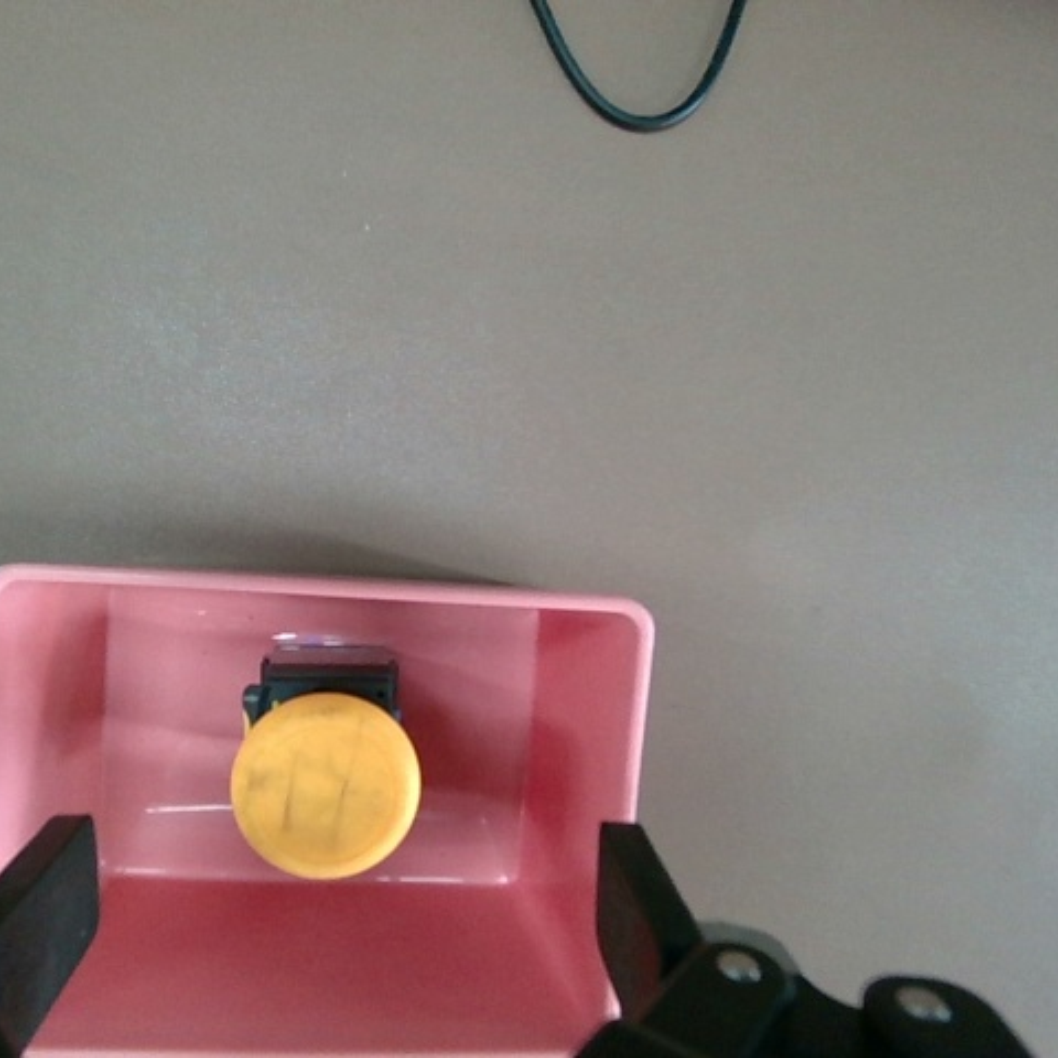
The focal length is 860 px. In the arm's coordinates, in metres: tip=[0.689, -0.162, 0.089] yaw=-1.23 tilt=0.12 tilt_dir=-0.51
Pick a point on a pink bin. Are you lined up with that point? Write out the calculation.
Pink bin: pixel (457, 948)
Spot straight below the gripper: (353, 826)
Offset right in the image ≈ 0.029 m
Offset up in the image ≈ -0.057 m
Image right, in the arm's axes = (cos(yaw), sin(yaw)) = (cos(-1.23), sin(-1.23)) = (0.334, -0.942)
Image up, in the arm's axes = (-sin(yaw), cos(yaw)) = (0.942, 0.334)
Move = offset right × image right + offset up × image up = 0.029 × (0.334, -0.942) + (-0.057) × (0.942, 0.334) = (-0.044, -0.046) m
New position = tip + move = (0.689, -0.162) + (-0.044, -0.046) = (0.645, -0.208) m
Distance to move = √((-0.044)² + (-0.046)²) = 0.064 m
Lined up (within 0.02 m)? 0.064 ≥ 0.02, so no
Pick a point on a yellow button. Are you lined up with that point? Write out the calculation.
Yellow button: pixel (325, 783)
Spot straight below the gripper: (353, 826)
Offset right in the image ≈ -0.006 m
Offset up in the image ≈ 0.010 m
Image right, in the arm's axes = (cos(yaw), sin(yaw)) = (cos(-1.23), sin(-1.23)) = (0.334, -0.942)
Image up, in the arm's axes = (-sin(yaw), cos(yaw)) = (0.942, 0.334)
Move = offset right × image right + offset up × image up = -0.006 × (0.334, -0.942) + 0.010 × (0.942, 0.334) = (0.007, 0.009) m
New position = tip + move = (0.689, -0.162) + (0.007, 0.009) = (0.696, -0.153) m
Distance to move = √(0.007² + 0.009²) = 0.011 m
Lined up (within 0.02 m)? 0.011 < 0.02, so yes
